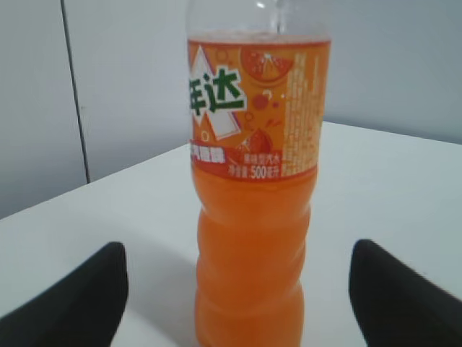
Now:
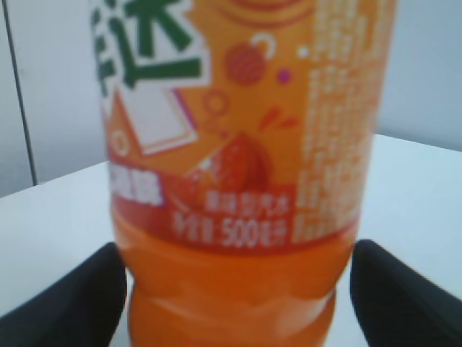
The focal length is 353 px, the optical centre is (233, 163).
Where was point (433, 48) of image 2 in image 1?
[407, 58]
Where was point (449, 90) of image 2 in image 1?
[423, 93]
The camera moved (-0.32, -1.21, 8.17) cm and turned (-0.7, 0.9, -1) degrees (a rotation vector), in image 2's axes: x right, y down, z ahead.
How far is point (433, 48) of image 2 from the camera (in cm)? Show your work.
Same point in image 1: (407, 58)
Lens distortion: small
Without the rotation = (407, 58) rotated by (0.7, -0.9, 1) degrees = (403, 57)
Shift in x = 403 - 433 = -30 px
Pixels from centre = 403 - 233 = 170 px
Depth = (focal length * move right - pixels from centre * move ahead) / shift = (353 * (-0.32) - 170 * 8.17) / (-30) = (-112.96 - 1388.9) / (-30) = -1501.86 / (-30) = 50.1 cm
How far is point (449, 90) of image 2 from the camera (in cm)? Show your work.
Same point in image 1: (423, 93)
Lens distortion: small
Without the rotation = (423, 93) rotated by (0.7, -0.9, 1) degrees = (418, 92)
Shift in x = 418 - 449 = -31 px
Pixels from centre = 418 - 233 = 185 px
Depth = (focal length * move right - pixels from centre * move ahead) / shift = (353 * (-0.32) - 185 * 8.17) / (-31) = (-112.96 - 1511.45) / (-31) = -1624.41 / (-31) = 52.4 cm
